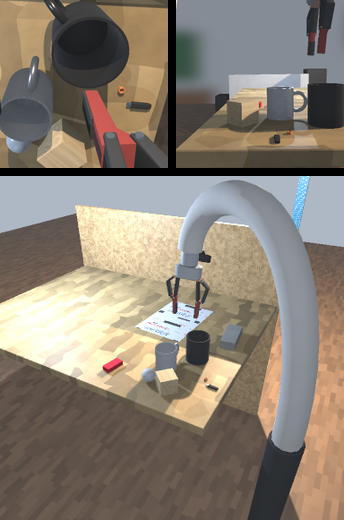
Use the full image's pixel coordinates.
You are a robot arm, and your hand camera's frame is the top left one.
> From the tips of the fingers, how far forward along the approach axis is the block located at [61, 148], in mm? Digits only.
121
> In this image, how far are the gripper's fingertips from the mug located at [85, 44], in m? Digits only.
0.170
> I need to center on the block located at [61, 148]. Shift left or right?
right
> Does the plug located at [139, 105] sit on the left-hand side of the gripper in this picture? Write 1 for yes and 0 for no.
0
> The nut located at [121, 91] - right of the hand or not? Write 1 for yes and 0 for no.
1
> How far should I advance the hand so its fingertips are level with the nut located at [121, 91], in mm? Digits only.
167
